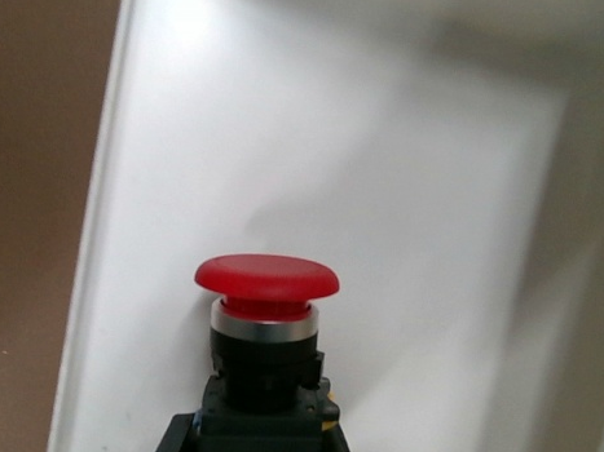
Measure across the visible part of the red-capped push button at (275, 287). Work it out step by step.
True span ≈ 3.5 cm
Edges: (204, 287), (338, 287)
Span in pixels = 338 - 204 = 134 px
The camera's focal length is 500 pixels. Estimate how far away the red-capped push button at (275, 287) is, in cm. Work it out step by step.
Depth = focal length × true span / span in pixels = 500 × 3.5 / 134 = 13.1 cm
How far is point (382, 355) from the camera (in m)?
0.182
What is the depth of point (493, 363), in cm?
18.9
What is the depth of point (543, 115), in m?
0.179
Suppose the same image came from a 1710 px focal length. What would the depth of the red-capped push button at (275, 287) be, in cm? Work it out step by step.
Depth = focal length × true span / span in pixels = 1710 × 3.5 / 134 = 44.7 cm
